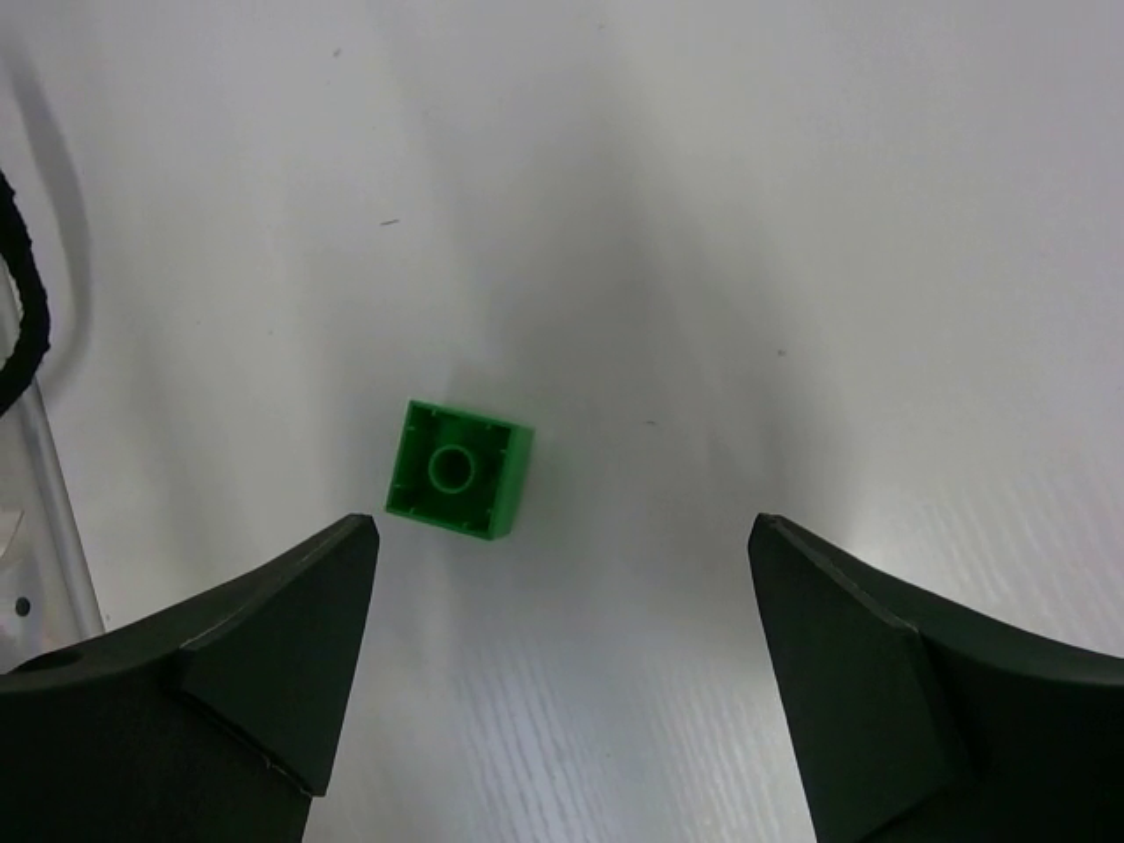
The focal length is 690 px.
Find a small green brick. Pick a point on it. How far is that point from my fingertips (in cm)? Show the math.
Where the fingertips would meet: pixel (561, 530), depth ≈ 14.9 cm
Small green brick: pixel (462, 461), depth ≈ 19.2 cm
Ahead = object depth − fingertip depth = 19.2 − 14.9 = 4.3 cm
Right of the fingertips ≈ -2.8 cm
Down from the fingertips ≈ -1.3 cm
Distance = √(ahead² + right² + down²) = √(4.3² + (-2.8)² + (-1.3)²) = 5.3 cm
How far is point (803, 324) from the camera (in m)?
0.188
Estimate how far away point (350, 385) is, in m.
0.213
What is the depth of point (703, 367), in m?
0.192
